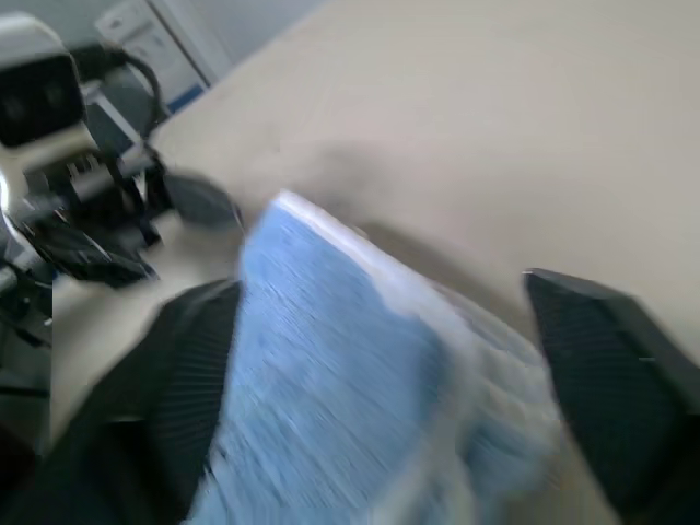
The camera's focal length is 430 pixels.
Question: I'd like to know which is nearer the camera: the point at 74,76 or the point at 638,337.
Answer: the point at 638,337

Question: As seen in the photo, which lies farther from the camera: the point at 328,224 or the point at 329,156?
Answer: the point at 329,156

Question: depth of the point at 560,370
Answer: approx. 0.086 m

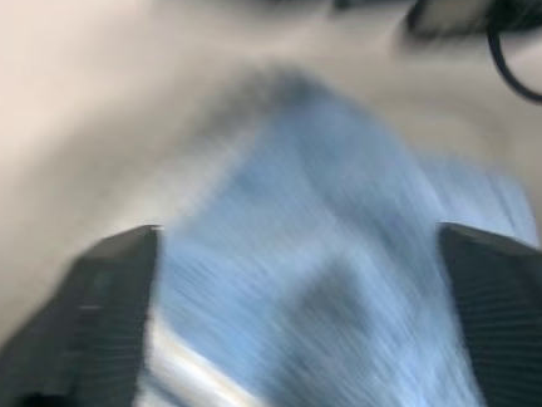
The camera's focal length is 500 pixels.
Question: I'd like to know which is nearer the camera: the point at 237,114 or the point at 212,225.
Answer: the point at 212,225

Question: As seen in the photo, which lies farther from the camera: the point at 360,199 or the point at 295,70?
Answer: the point at 295,70

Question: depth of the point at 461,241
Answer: approx. 0.094 m

